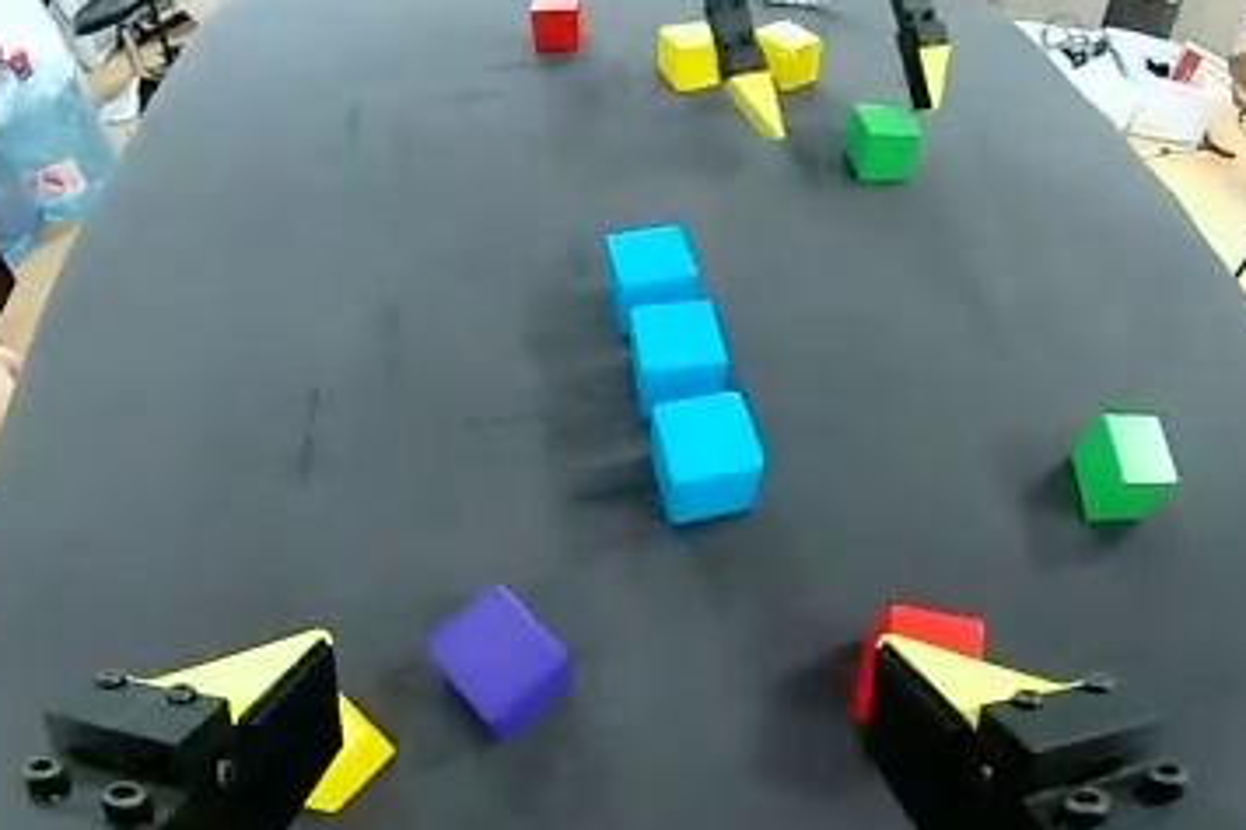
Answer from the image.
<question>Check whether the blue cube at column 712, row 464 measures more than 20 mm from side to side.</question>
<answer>yes</answer>
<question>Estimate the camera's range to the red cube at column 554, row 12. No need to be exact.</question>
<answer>42 cm</answer>
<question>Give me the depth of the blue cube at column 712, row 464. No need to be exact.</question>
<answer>23 cm</answer>
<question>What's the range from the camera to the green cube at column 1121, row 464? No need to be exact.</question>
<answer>22 cm</answer>
